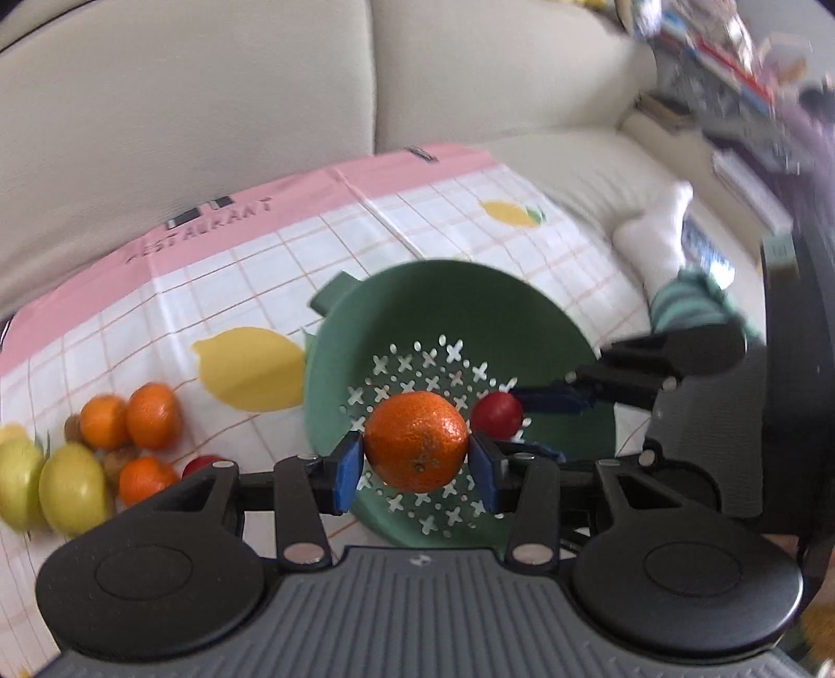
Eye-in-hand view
breadth of the orange: 0.04 meters
the orange camera range: 0.14 meters
point-to-point distance the orange at (416, 441)–the checked cloth at (444, 219): 0.33 meters
farther from viewpoint the checked cloth vs the green colander: the checked cloth
